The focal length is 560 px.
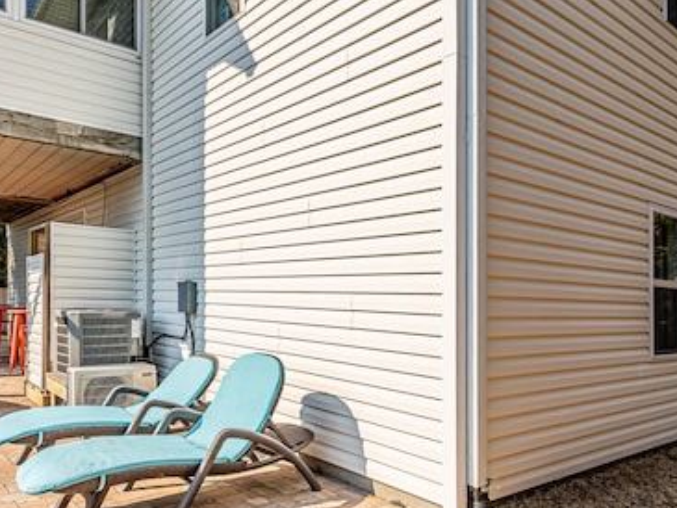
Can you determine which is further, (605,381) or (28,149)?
(28,149)

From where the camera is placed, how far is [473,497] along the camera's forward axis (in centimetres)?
321

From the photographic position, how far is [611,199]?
4479 mm

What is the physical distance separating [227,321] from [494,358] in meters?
2.82

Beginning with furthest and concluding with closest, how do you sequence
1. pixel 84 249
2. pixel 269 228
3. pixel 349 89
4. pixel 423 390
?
pixel 84 249 > pixel 269 228 > pixel 349 89 > pixel 423 390

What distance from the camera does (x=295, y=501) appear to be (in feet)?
11.6

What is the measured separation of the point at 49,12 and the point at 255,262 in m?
4.04

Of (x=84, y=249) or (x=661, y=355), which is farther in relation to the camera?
(x=84, y=249)

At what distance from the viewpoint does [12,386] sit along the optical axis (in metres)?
7.59

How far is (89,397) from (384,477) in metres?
3.30

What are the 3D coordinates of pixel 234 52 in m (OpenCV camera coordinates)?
(-1.01, -1.93, 5.37)

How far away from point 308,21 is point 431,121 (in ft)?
5.37

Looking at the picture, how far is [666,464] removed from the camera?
179 inches

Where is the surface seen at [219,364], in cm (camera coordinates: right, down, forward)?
(-117, 108, 538)

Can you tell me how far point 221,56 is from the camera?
557 centimetres

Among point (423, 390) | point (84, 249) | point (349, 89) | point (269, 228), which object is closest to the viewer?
point (423, 390)

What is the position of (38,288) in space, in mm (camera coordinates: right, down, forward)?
(-3799, 436, 6840)

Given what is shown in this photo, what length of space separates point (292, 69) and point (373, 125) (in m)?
1.18

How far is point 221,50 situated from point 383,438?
13.3 feet

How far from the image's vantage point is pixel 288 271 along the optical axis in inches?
180

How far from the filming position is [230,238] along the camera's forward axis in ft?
17.5

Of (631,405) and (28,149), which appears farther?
(28,149)

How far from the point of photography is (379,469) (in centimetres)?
363
